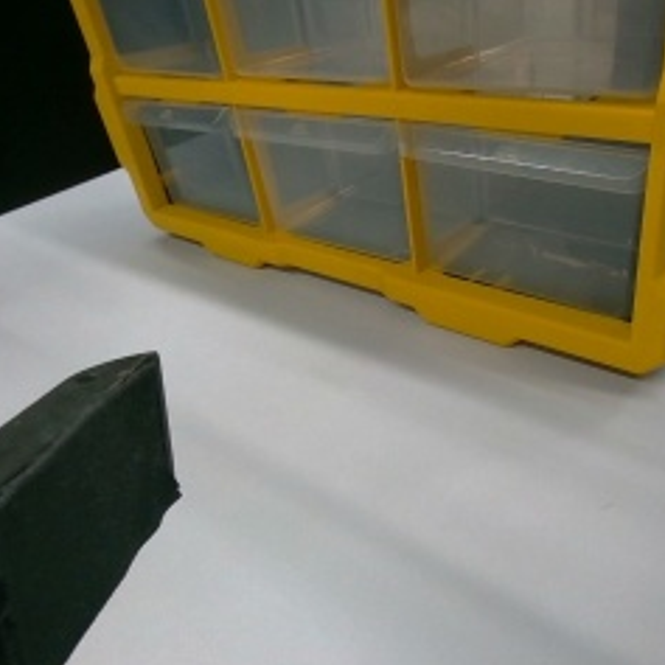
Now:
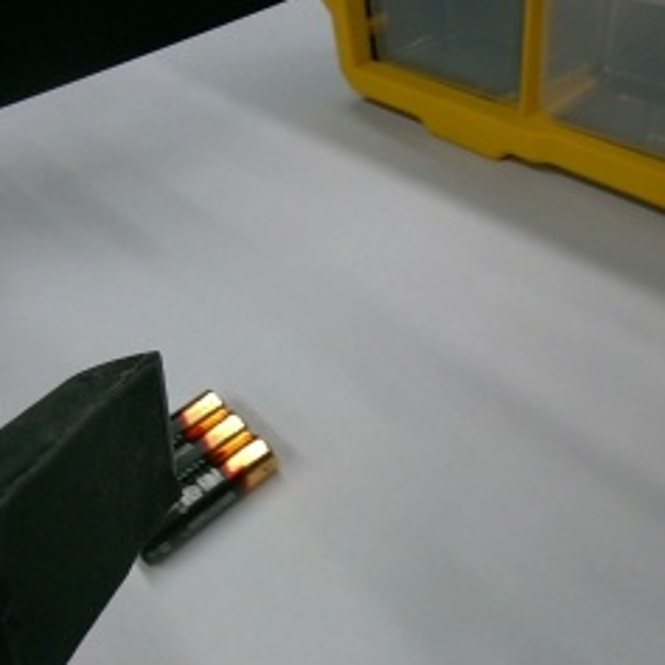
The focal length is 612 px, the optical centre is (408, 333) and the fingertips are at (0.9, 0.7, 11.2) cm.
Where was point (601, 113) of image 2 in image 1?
[329, 225]
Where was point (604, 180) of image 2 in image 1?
[325, 273]
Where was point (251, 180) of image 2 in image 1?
[59, 307]
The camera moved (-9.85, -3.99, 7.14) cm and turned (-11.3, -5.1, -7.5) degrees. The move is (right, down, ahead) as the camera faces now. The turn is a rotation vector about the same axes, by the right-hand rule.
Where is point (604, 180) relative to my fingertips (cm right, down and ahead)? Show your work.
Same point in image 1: (325, 273)
Lens distortion: small
Corrected for the turn = (325, 273) rotated by (11.3, 5.1, 7.5) degrees = (395, 141)
Shift in x = 395 - 604 = -209 px
Pixels from centre = 395 - 408 = -13 px
Depth = (focal length × move right - pixels from centre × move ahead) / shift = (612 × (-9.85) - (-13) × 7.14) / (-209) = (-6028.2 - (-92.82)) / (-209) = -5935.38 / (-209) = 28.4 cm
Right of the camera = (x - centre x) × depth / focal length = (604 - 408) × 28.4 / 612 = 9.1 cm
Down from the camera = (y - centre y) × depth / focal length = (180 - 333) × 28.4 / 612 = -7.1 cm
Offset = (right, down, depth) - fingertips = (9.1, -7.1, 28.4) - (0.9, 0.7, 11.2) = (8.2, -7.8, 17.2) cm
If I closed now, would that point be between the fingertips? no
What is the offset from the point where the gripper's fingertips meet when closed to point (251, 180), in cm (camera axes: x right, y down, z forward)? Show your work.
Same point in image 1: (59, 307)
Lens distortion: small
Corrected for the turn = (59, 307) rotated by (11.3, 5.1, 7.5) degrees = (131, 146)
Shift in x = 131 - 251 = -120 px
Pixels from centre = 131 - 408 = -277 px
Depth = (focal length × move right - pixels from centre × move ahead) / shift = (612 × (-9.85) - (-277) × 7.14) / (-120) = (-6028.2 - (-1977.78)) / (-120) = -4050.42 / (-120) = 33.8 cm
Right of the camera = (x - centre x) × depth / focal length = (251 - 408) × 33.8 / 612 = -8.7 cm
Down from the camera = (y - centre y) × depth / focal length = (180 - 333) × 33.8 / 612 = -8.4 cm
Offset = (right, down, depth) - fingertips = (-8.7, -8.4, 33.8) - (0.9, 0.7, 11.2) = (-9.6, -9.1, 22.6) cm
If I closed now, would that point be between the fingertips? no
